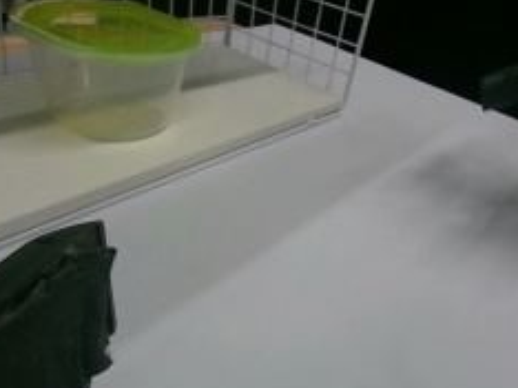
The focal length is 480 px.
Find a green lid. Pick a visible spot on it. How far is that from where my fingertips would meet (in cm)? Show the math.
Where the fingertips would meet: at (339, 258), depth: about 11.4 cm
Green lid: at (136, 27), depth: about 32.2 cm
Forward = object depth - fingertip depth = 32.2 - 11.4 = 20.8 cm
Right of the fingertips: about -11.9 cm
Down from the fingertips: about -14.1 cm
Straight-line distance = sqrt(forward^2 + right^2 + down^2) = sqrt(20.8^2 + (-11.9)^2 + (-14.1)^2) = 27.8 cm
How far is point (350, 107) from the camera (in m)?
0.481
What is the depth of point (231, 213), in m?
0.291
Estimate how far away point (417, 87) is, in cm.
58.6
